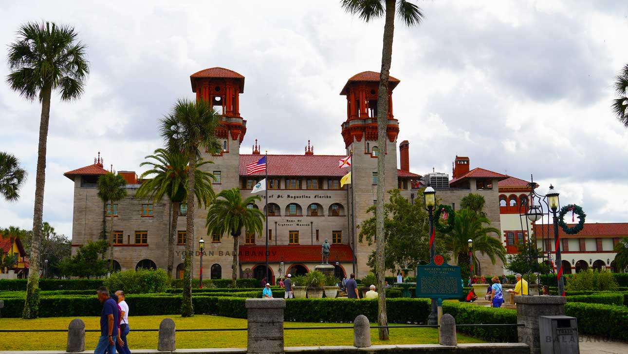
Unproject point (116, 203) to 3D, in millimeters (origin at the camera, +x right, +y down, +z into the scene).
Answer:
(-22687, 3049, 62188)

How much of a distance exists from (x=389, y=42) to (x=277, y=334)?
35.3 feet

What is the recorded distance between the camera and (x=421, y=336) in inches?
688

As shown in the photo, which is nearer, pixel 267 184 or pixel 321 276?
pixel 321 276

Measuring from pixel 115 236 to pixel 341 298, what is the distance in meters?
44.8

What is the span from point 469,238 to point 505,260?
6400 millimetres

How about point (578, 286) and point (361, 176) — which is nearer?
point (578, 286)

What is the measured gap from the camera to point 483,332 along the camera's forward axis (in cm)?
1670

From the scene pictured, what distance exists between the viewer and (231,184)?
2382 inches

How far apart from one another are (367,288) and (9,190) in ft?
102

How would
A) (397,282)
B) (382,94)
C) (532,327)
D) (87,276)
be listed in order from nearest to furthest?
(532,327) → (382,94) → (397,282) → (87,276)

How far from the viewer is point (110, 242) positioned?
60281mm

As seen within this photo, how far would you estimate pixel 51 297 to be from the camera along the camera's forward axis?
26500 mm

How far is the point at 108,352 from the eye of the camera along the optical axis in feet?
39.0

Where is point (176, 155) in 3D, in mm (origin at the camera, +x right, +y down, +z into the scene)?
(-7803, -1234, 30812)

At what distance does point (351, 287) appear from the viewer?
85.6 ft

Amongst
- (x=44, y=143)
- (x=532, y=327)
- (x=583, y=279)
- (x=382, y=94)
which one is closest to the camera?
(x=532, y=327)

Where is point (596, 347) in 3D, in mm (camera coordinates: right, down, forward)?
(8065, 4878, 15469)

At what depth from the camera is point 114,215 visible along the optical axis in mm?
62031

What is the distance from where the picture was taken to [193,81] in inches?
2446

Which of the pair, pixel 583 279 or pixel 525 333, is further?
pixel 583 279

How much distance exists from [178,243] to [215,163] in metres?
9.98

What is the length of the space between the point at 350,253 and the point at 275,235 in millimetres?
9173
